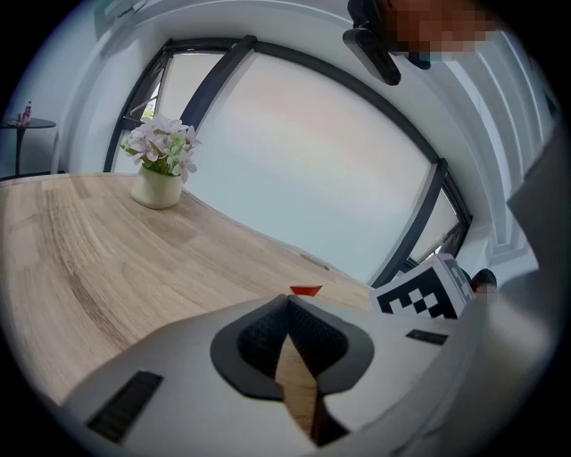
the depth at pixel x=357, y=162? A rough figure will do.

Close to 705 mm.

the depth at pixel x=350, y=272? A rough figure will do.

Close to 880 mm.

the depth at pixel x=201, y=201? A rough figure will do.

Close to 412 mm.

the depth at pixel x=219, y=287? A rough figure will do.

Close to 166 mm.

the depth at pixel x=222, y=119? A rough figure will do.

Close to 638 mm.

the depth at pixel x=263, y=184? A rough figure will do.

Close to 734 mm.

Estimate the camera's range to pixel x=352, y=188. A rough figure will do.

742 mm.

